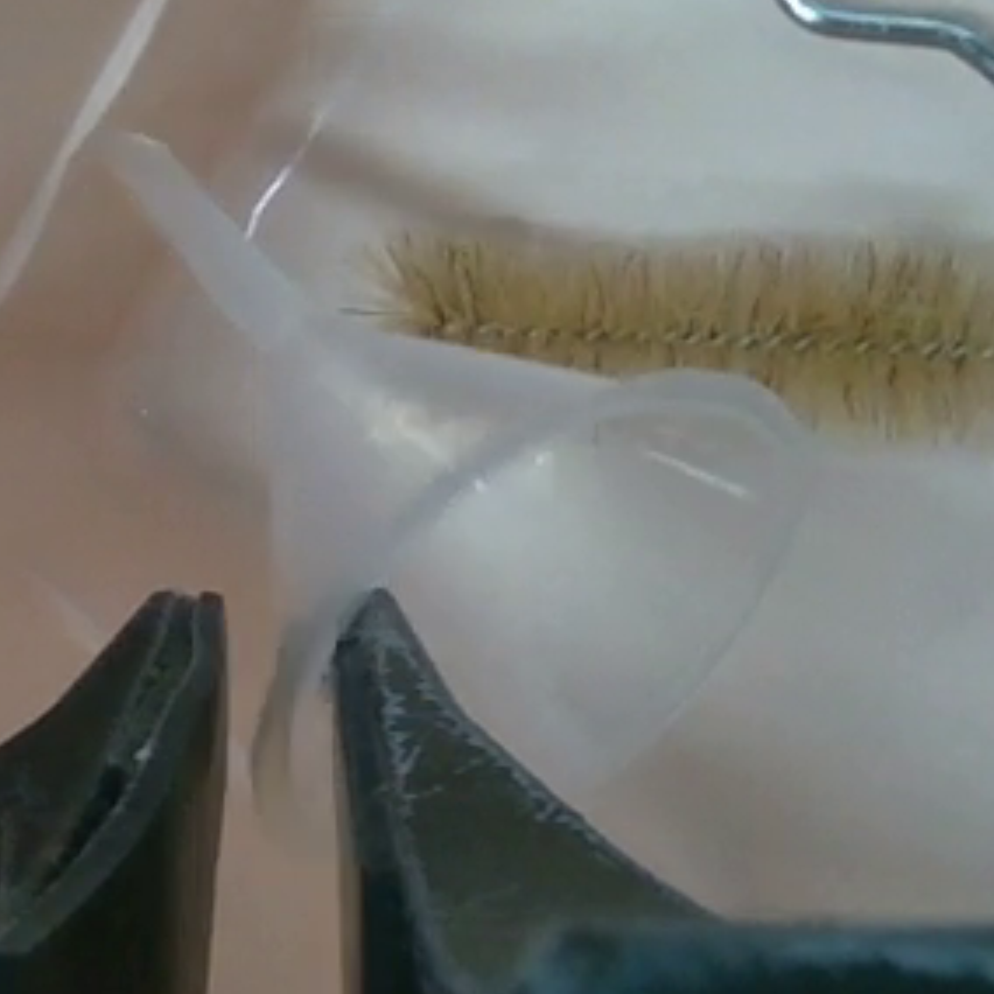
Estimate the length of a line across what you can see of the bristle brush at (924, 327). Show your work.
Physical size ≈ 2.6 cm
Edges: (922, 435), (926, 242)
Apparent size = √((926 - 922)² + (435 - 242)²) = 193 px
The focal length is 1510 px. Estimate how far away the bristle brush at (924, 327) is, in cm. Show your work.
Distance = focal length · physical size / apparent size = 1510 · 2.6 / 193 = 20.3 cm
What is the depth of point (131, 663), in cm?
11.6
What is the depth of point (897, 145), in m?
0.20
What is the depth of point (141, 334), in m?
0.25
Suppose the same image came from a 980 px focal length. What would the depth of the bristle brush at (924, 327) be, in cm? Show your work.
Distance = focal length · physical size / apparent size = 980 · 2.6 / 193 = 13.2 cm
